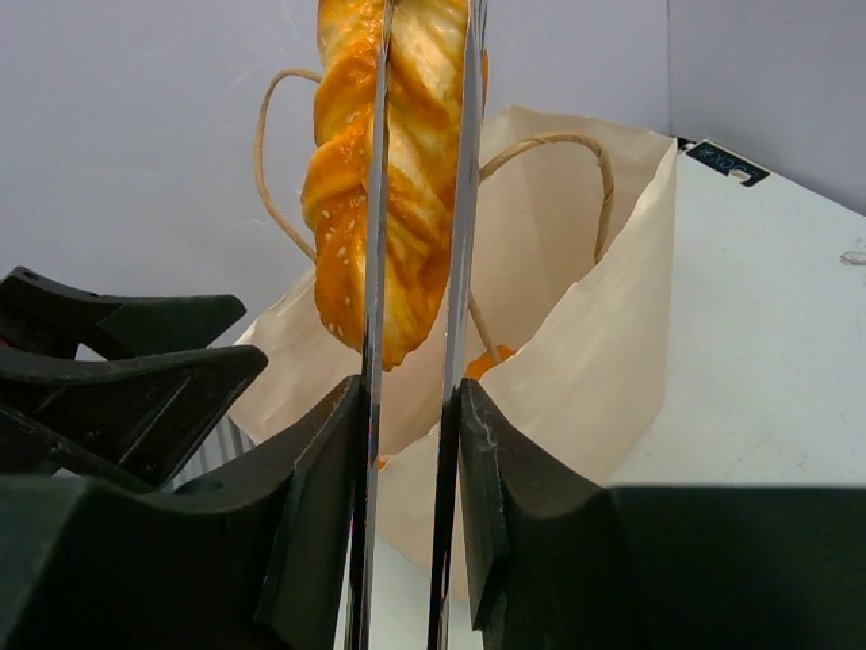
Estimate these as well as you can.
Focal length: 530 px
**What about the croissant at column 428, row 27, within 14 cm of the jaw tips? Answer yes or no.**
yes

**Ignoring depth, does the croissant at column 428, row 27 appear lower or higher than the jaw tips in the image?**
higher

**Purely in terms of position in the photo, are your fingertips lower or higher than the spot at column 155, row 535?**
higher

